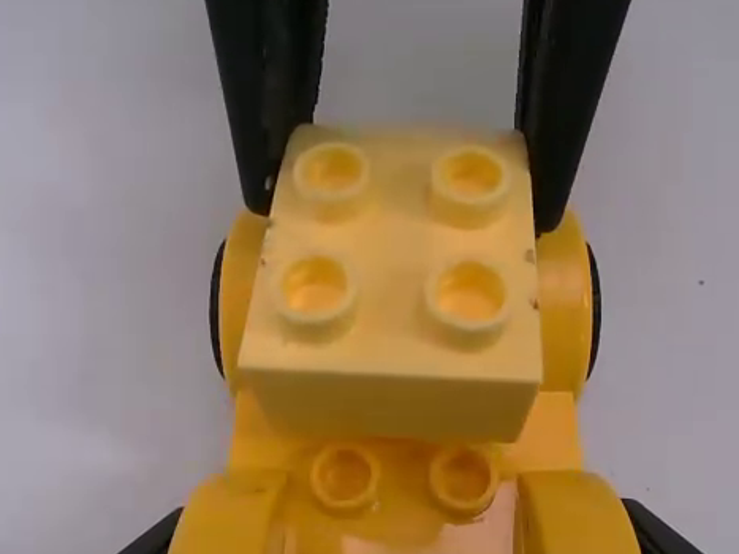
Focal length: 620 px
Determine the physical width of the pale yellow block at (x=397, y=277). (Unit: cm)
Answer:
3.2 cm
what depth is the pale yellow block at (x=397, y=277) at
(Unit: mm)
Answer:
70 mm
